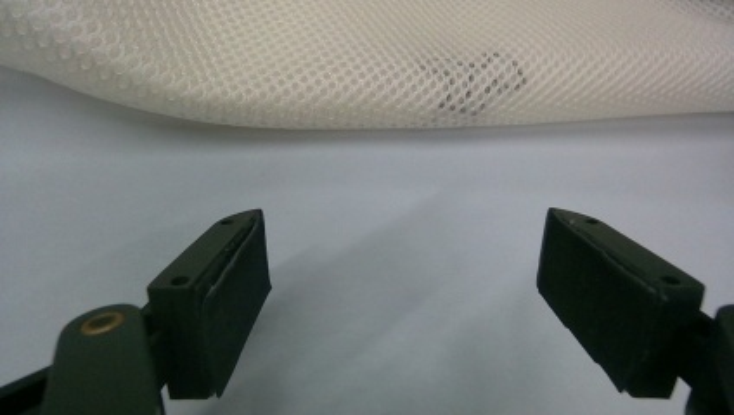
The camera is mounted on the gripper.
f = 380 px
Looking at this photo, what's the depth of the spot at pixel x=168, y=287, in metres?
0.063 metres
Need the camera-distance difference: the spot at pixel x=319, y=185 minus the spot at pixel x=97, y=386. I need it in metres.
0.109 metres
between the spot at pixel x=250, y=298 and the spot at pixel x=324, y=229 which is further from camera
The spot at pixel x=324, y=229
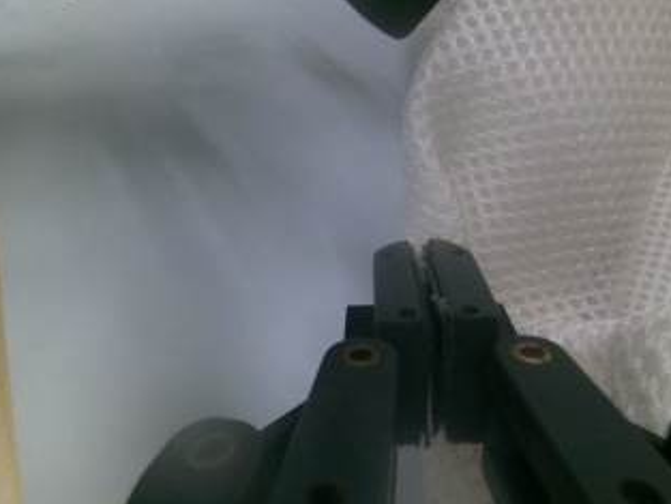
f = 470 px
Looking at this photo, what's the depth of the spot at pixel x=155, y=367, in metres?
0.145 metres
Need the camera-distance difference: the spot at pixel x=37, y=31 minus the spot at pixel x=61, y=305. I need it in metres.
0.113 metres
between the spot at pixel x=52, y=260 and the spot at pixel x=52, y=65 which is further from camera
The spot at pixel x=52, y=65
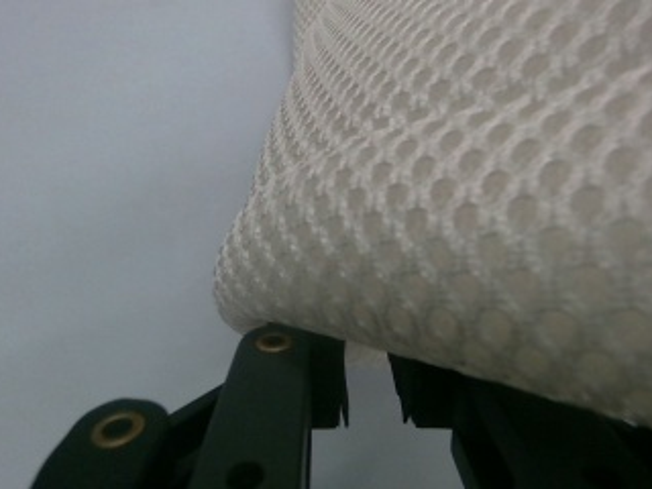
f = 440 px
Looking at this photo, what's the depth of the spot at pixel x=155, y=249, in metres?
0.159 metres
Need the camera-distance difference: the spot at pixel x=180, y=196 minus the spot at pixel x=149, y=298. I need it in metres.
0.025 metres
between the spot at pixel x=76, y=280 and the spot at pixel x=145, y=25 which is further from camera
The spot at pixel x=145, y=25
